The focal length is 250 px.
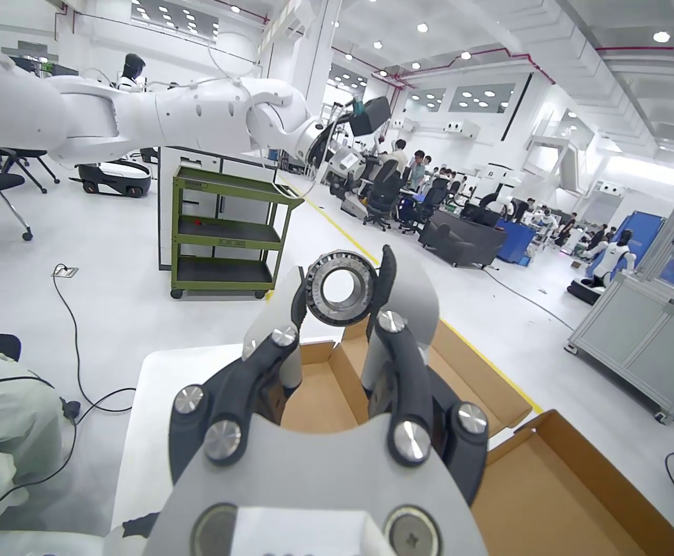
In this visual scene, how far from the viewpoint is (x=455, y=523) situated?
0.043 meters

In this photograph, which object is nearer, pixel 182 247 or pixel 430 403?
pixel 430 403

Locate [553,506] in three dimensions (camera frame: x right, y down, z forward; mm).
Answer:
(306, 322, 293)

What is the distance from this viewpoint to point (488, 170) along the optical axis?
3085 mm

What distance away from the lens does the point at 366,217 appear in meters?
3.882

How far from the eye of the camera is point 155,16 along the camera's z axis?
4716 millimetres

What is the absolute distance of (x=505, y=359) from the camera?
175.0 cm

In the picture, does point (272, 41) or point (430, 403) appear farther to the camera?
point (272, 41)

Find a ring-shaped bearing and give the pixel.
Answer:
(342, 262)

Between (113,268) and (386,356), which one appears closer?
(386,356)

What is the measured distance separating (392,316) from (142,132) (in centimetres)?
47.3

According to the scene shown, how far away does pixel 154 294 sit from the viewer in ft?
4.958

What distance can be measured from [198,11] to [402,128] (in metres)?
5.210

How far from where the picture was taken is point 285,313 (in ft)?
0.323

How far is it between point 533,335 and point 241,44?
7582 mm

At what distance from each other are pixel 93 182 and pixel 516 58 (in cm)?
671.2

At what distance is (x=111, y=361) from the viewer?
1.081 meters

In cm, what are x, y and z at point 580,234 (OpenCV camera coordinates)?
(428.1, -59.0, 394.6)
